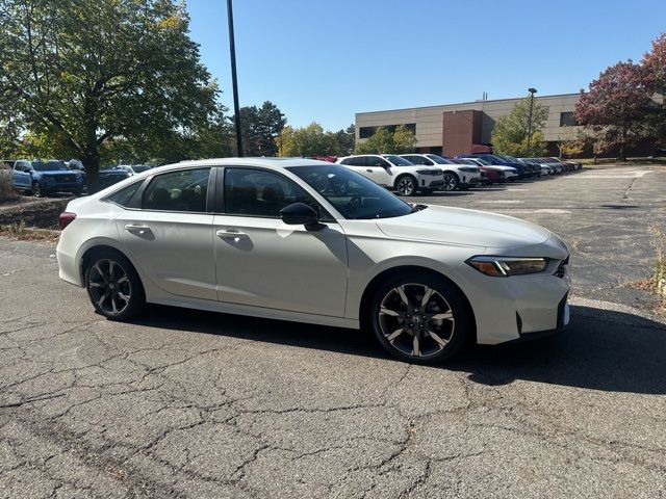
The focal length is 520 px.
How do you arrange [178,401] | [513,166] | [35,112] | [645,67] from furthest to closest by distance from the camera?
[645,67]
[513,166]
[35,112]
[178,401]

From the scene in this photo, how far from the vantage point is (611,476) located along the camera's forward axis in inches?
101

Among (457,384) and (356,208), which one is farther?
(356,208)

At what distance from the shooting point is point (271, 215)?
14.6 ft

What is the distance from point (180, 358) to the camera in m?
4.23

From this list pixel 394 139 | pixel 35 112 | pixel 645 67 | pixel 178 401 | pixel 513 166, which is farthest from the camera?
pixel 394 139

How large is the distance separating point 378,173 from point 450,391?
17858 mm

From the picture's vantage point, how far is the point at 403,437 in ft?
9.77

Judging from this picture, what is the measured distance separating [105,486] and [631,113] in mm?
65650

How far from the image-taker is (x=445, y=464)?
271cm

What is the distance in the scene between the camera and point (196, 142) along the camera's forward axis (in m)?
17.3

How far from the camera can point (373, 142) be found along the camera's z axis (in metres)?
75.1

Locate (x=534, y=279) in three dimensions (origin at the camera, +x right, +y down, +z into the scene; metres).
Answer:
(1.43, 0.21, 3.69)

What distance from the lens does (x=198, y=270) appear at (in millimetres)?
4672

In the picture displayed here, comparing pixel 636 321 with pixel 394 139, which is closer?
pixel 636 321

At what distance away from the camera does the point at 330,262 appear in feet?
13.4

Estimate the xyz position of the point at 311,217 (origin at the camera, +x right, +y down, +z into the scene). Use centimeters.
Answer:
(-17, -25, 407)

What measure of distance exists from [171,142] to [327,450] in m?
15.2

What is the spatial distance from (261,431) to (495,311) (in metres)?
1.79

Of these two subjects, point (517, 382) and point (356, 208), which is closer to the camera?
point (517, 382)

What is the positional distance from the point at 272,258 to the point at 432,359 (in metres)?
1.51

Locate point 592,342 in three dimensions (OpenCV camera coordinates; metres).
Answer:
(2.18, 0.78, 4.36)

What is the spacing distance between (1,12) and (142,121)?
4501mm
